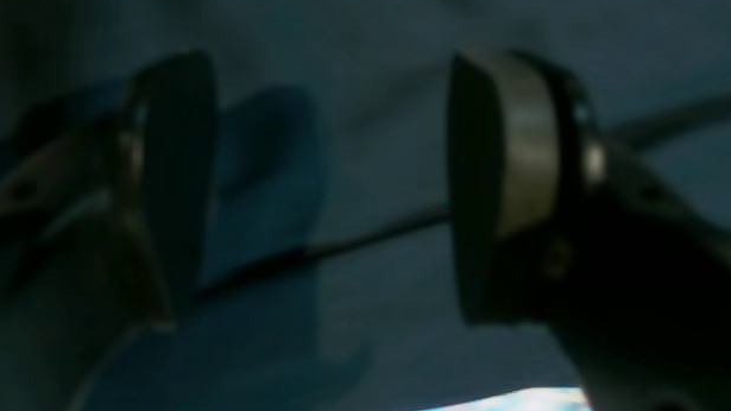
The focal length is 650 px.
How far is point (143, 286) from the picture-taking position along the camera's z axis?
0.309ft

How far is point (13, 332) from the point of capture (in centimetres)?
7.5

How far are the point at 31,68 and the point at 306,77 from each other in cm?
6.7

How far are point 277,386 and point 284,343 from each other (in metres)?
0.01

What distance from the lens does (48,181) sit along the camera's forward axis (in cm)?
8.1

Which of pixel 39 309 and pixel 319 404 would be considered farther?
pixel 319 404

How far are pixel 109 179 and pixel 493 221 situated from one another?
5.1 centimetres

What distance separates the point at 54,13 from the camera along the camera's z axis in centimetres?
14.5

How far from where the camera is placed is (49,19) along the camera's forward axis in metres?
0.14

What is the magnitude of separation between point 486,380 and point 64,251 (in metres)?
0.16

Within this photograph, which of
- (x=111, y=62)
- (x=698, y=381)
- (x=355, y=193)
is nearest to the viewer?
(x=698, y=381)

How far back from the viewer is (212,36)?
161 millimetres

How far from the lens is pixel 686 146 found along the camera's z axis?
0.21 m

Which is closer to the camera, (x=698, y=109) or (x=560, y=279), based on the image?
(x=560, y=279)

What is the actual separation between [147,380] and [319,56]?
0.09 metres

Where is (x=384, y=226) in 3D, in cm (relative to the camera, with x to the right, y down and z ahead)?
(0.5, 0.5, 18.6)

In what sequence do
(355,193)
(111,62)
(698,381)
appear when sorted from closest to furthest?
(698,381)
(111,62)
(355,193)

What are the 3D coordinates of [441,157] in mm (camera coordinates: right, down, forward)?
(22, -15, 191)

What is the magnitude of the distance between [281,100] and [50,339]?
0.331ft

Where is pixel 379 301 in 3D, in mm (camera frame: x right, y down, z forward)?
(4, 27, 189)

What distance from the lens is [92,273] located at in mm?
86

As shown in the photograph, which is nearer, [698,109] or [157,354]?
[157,354]

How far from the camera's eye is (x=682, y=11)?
211 millimetres
